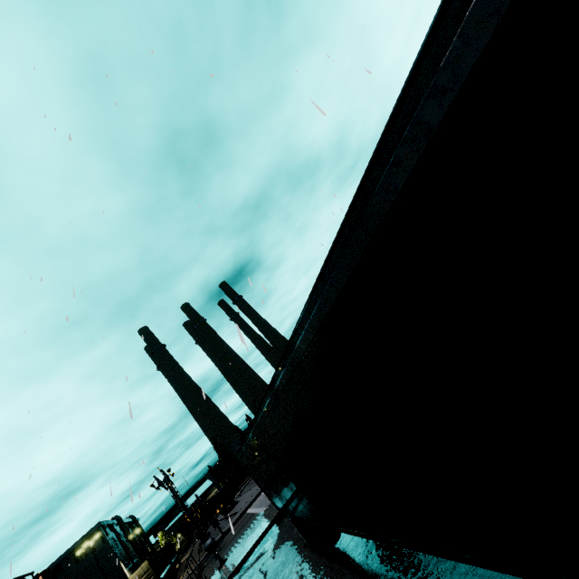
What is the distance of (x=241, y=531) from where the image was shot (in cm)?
2484

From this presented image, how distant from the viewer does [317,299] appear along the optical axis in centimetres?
259

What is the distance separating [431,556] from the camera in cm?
530

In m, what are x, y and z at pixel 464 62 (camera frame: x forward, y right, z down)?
(1.09, 0.66, -0.86)

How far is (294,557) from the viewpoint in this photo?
35.5ft

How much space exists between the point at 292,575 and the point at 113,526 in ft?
249

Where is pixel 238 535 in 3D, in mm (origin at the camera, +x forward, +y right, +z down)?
(24547, -4334, 20826)

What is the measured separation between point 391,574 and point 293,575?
5721 mm

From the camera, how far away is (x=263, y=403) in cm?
543

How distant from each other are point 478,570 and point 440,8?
6605 millimetres

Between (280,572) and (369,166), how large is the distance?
14.7 meters

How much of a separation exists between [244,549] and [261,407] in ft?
54.8

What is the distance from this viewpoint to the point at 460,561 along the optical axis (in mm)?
3057

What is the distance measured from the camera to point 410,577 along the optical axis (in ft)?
17.6

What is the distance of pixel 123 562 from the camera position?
55.2 m

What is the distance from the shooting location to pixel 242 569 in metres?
15.2

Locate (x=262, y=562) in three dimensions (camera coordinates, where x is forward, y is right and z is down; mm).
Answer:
(13148, -1212, 12388)
